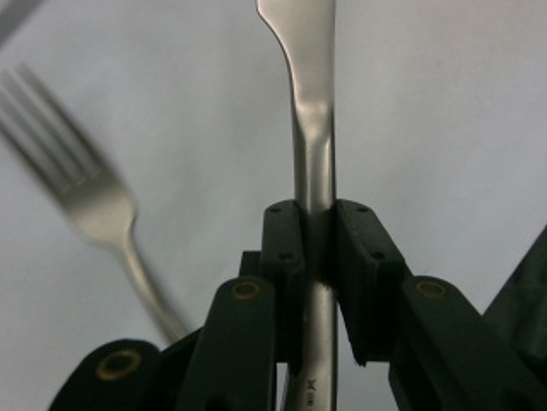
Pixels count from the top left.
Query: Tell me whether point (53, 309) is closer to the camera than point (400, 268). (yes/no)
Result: no
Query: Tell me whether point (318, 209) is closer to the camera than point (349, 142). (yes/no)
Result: yes
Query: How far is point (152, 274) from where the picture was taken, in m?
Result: 0.143 m
